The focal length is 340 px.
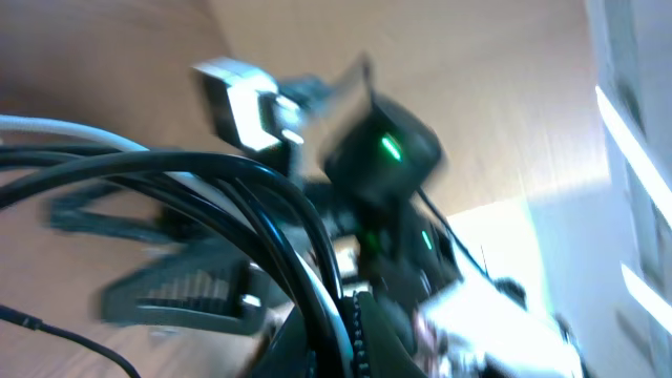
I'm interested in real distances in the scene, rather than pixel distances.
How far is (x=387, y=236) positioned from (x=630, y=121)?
11.345 ft

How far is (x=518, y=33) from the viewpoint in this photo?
742 millimetres

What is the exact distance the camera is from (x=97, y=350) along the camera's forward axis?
1.177 ft

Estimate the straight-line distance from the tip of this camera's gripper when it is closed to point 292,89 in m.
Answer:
0.126

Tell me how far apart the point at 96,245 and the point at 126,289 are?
1.053ft

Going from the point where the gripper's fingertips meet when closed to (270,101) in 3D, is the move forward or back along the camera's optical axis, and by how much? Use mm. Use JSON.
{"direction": "forward", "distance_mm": 79}

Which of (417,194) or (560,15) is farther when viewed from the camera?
(560,15)

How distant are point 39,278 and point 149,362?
0.535 feet

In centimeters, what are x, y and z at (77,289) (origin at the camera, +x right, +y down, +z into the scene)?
(-27.5, 10.5, 35.5)

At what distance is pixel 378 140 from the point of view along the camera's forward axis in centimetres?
23.0

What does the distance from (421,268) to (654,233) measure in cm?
399.8

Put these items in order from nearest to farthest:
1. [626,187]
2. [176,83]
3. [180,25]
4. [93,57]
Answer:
[93,57] < [176,83] < [180,25] < [626,187]

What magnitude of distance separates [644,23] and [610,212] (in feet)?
5.245

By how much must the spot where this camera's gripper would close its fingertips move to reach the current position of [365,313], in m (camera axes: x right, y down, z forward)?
(0.007, -0.006, -0.018)

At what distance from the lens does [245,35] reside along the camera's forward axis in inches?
33.37

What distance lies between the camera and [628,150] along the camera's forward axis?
2.827m

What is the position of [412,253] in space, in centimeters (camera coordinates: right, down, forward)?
(5.5, 4.8, 25.7)

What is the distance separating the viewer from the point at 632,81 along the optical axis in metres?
2.654

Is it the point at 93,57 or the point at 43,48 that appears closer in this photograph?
the point at 43,48

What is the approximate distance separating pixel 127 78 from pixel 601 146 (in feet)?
3.209

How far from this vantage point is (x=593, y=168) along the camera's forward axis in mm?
815

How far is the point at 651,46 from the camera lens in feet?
8.367

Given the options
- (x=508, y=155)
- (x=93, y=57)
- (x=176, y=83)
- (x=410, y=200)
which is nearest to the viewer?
(x=410, y=200)

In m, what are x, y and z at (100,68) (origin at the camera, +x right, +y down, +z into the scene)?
(-0.319, -0.161, 0.452)

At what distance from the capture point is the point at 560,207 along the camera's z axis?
309.2cm

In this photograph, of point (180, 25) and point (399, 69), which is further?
point (399, 69)

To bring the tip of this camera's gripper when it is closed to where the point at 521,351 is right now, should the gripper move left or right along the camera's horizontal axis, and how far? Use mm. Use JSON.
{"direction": "right", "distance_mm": 166}
